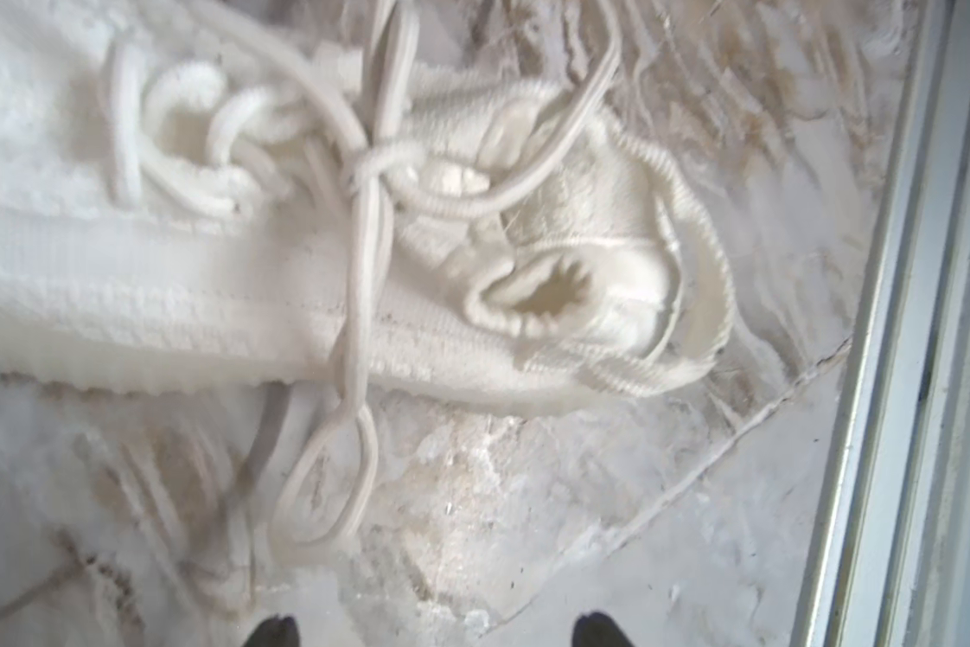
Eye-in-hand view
Horizontal direction for moving the metal rail at (x=922, y=313) to the knot at (x=373, y=164)? (left/right)
a: left b: right
Answer:
a
robot gripper, reach the knot at (x=373, y=164): which vertical image direction?
a: down b: up
Answer:
b
Image-space vertical direction of the metal rail at (x=922, y=313) relative to the knot at (x=373, y=164): up or down?
a: up b: down
Answer:
b
Does pushing the gripper 89 mm ahead make its fingertips overshoot the metal rail at (x=922, y=313)?
a: Yes b: No
Answer:
b
Would carrying the metal rail at (x=922, y=313) to the knot at (x=373, y=164) move it farther from the camera or closer to the camera?
a: closer b: farther
Answer:
a
